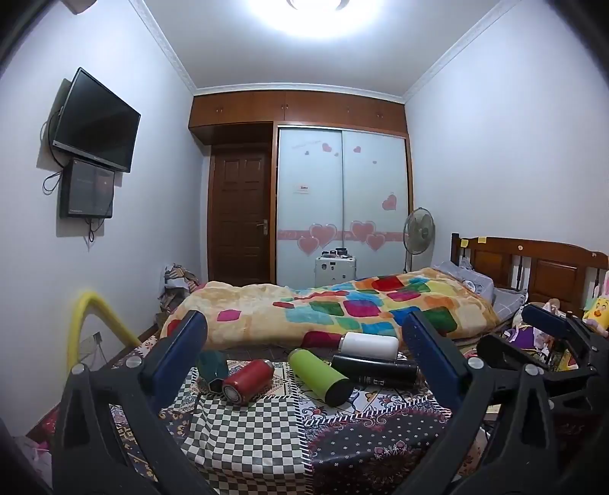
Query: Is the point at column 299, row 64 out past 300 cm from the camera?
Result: no
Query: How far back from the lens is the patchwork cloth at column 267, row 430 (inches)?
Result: The patchwork cloth at column 267, row 430 is at a depth of 12 in.
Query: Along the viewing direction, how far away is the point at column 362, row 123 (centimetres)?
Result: The point at column 362, row 123 has a depth from the camera of 232 cm.
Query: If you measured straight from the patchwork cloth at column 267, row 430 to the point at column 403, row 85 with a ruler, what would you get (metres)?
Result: The point at column 403, row 85 lies at a distance from the patchwork cloth at column 267, row 430 of about 2.94 m.
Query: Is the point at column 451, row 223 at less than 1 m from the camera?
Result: no
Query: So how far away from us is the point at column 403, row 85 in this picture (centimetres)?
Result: From the lens, the point at column 403, row 85 is about 200 cm away.
